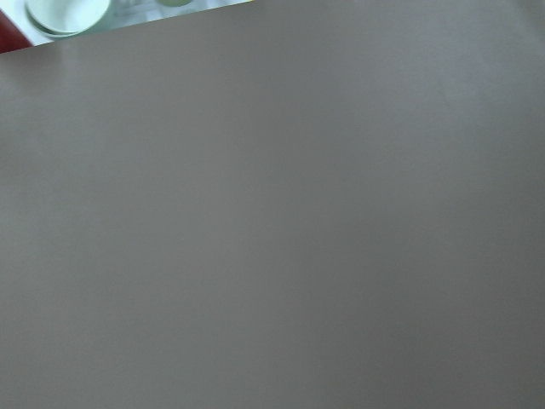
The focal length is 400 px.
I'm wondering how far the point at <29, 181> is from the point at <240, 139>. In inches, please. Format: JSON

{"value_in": 10}

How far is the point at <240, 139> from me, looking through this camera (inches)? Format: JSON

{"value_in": 19}

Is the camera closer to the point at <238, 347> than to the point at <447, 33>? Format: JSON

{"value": true}

